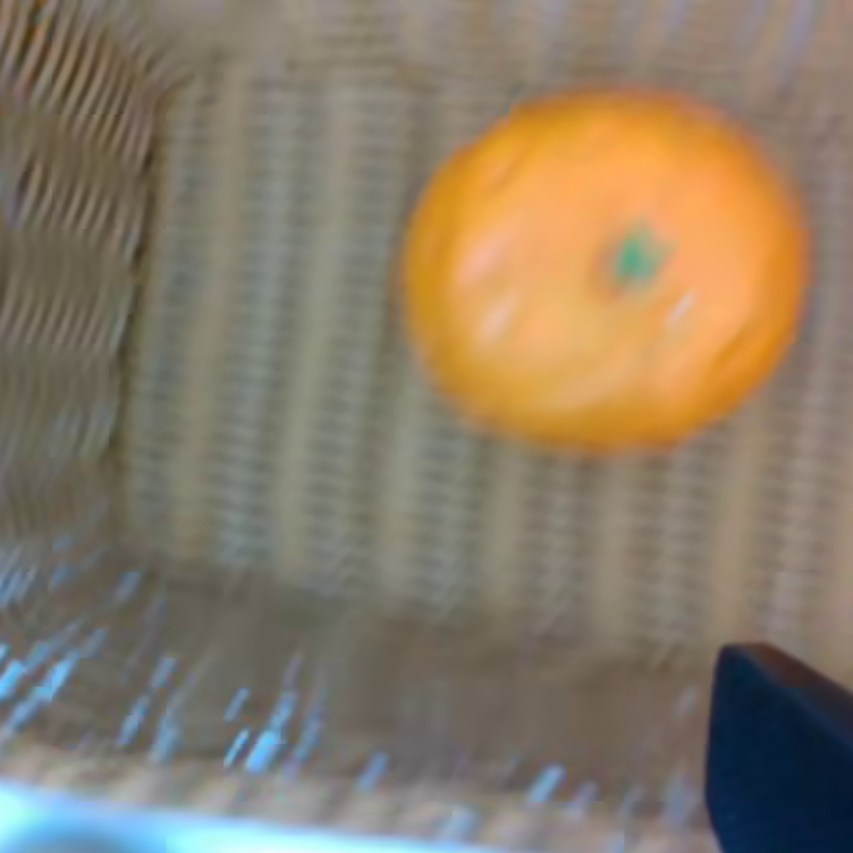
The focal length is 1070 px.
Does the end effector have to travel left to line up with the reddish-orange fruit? no
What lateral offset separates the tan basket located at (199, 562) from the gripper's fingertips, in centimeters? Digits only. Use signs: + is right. -2.3
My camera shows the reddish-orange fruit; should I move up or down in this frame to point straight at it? up
